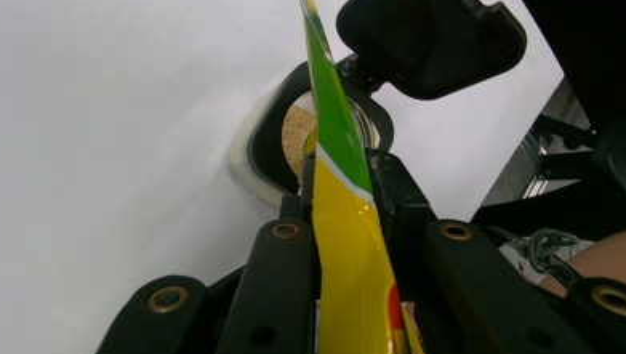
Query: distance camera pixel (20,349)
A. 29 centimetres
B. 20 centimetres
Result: B
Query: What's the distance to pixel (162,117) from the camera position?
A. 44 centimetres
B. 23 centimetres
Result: B
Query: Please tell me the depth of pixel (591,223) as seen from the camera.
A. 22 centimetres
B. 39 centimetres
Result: B
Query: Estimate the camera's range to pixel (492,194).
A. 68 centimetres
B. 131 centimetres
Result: B
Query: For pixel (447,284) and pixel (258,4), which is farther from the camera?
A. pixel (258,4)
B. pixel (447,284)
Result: A
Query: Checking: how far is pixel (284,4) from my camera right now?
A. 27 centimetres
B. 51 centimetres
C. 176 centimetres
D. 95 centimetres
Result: A
